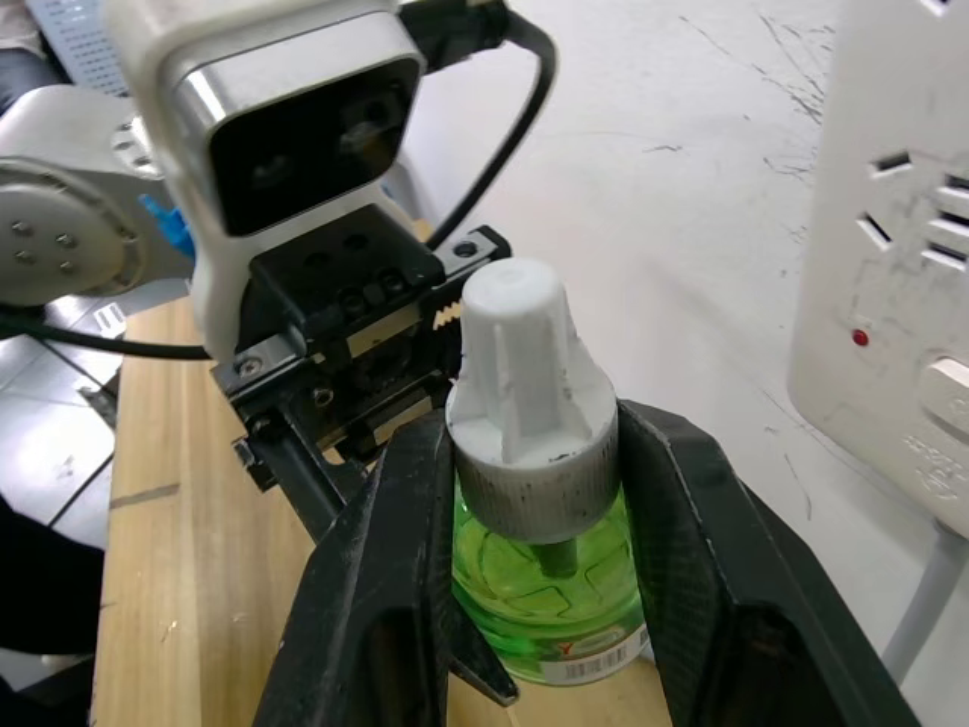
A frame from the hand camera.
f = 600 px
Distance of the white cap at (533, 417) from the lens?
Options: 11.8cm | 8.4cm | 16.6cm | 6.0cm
8.4cm
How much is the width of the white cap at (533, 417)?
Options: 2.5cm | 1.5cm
2.5cm
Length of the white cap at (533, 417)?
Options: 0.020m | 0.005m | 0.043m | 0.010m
0.043m
